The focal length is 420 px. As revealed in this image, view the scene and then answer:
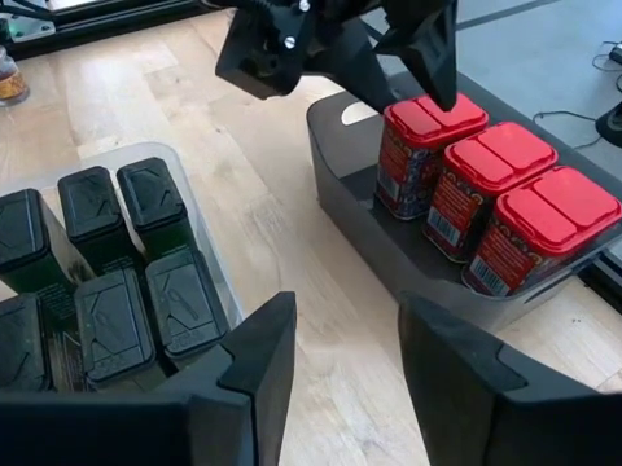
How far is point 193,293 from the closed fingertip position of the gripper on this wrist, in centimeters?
11.8

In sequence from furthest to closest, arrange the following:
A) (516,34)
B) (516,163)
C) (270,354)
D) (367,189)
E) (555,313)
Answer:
(516,34) → (367,189) → (555,313) → (516,163) → (270,354)

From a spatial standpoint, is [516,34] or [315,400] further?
[516,34]

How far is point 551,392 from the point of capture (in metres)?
0.06

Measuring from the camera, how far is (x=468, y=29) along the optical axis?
7.957 ft

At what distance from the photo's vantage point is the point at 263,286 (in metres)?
0.31

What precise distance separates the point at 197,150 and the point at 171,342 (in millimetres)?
256

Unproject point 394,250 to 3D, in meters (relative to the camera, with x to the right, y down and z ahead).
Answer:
(0.053, 0.011, 0.266)

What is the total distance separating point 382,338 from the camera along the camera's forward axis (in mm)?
282

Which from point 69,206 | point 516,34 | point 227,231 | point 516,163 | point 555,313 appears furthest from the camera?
point 516,34

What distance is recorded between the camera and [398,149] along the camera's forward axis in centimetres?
30.5

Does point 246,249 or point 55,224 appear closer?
point 55,224

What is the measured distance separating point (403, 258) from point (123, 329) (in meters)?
0.16

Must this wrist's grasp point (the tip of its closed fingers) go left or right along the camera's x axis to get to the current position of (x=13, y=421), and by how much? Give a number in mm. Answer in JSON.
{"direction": "left", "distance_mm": 35}

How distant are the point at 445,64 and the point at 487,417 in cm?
22.9

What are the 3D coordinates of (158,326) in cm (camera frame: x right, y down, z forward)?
(-7.1, 4.4, 19.4)

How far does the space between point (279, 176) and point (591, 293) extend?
0.26 meters

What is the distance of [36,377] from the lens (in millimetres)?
178

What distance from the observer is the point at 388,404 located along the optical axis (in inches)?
10.03

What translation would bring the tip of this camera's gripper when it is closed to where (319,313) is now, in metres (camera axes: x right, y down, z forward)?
(-0.003, 0.038, 0.185)

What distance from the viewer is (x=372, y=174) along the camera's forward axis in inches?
15.15

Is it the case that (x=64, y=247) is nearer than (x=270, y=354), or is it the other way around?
(x=270, y=354)

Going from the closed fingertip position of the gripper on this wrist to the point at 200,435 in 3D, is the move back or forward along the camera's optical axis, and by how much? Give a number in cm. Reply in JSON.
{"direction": "back", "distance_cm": 7.1}

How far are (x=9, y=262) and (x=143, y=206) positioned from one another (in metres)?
0.07

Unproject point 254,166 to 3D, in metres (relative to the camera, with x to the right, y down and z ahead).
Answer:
(-0.053, -0.062, 0.390)

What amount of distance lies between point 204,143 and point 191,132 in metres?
0.02

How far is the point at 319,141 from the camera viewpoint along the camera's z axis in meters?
0.34
